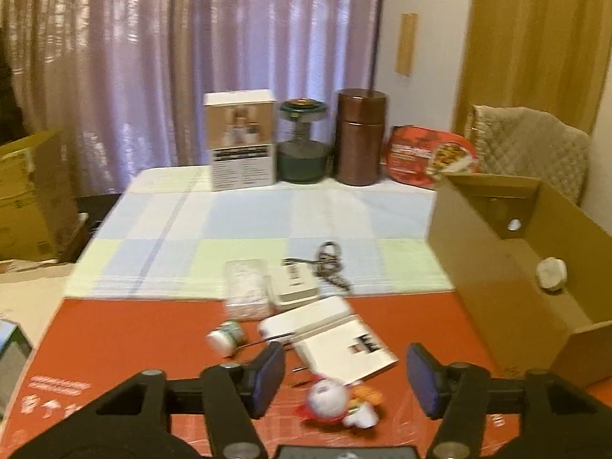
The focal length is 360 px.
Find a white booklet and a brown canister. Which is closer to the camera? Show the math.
White booklet: at (352, 353), depth ≈ 39.9 cm
Brown canister: at (360, 137), depth ≈ 68.6 cm
Depths: 39.9 < 68.6
Closer: white booklet
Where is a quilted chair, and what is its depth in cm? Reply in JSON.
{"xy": [532, 149], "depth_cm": 81.0}
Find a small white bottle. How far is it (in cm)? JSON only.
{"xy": [226, 337], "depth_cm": 36.6}
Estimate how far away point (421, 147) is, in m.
0.726
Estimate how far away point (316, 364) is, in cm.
38.2
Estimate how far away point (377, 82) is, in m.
1.360
